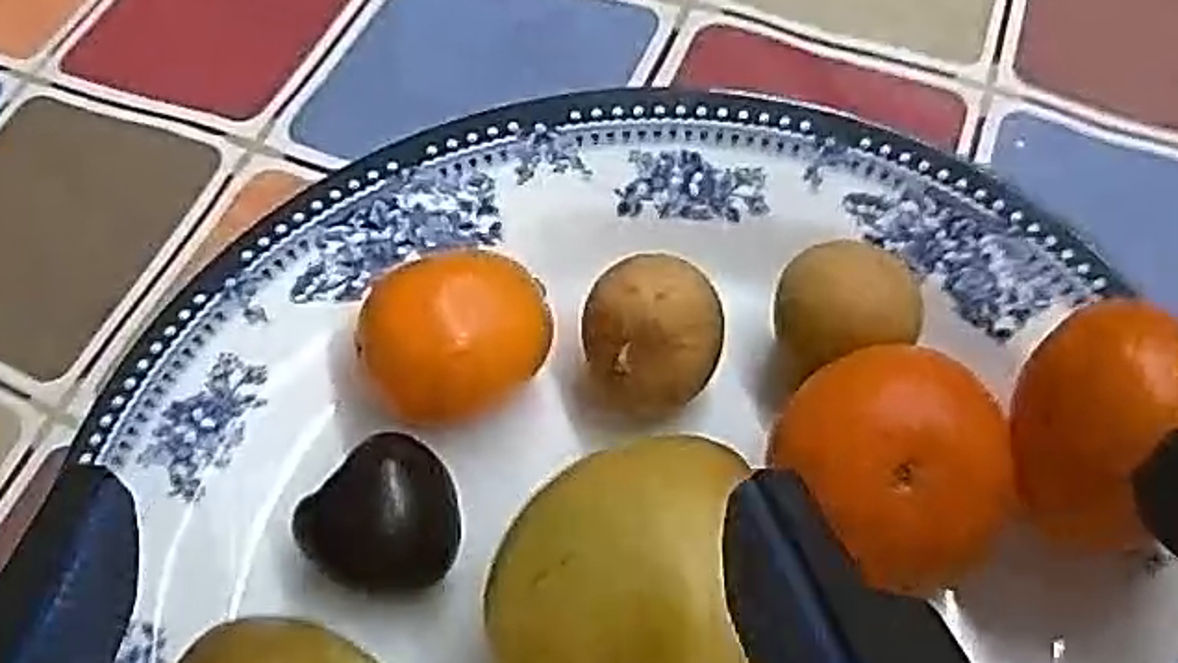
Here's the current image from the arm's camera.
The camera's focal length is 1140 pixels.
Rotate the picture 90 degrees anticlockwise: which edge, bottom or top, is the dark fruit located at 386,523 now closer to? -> bottom
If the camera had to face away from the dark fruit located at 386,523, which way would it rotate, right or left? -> right
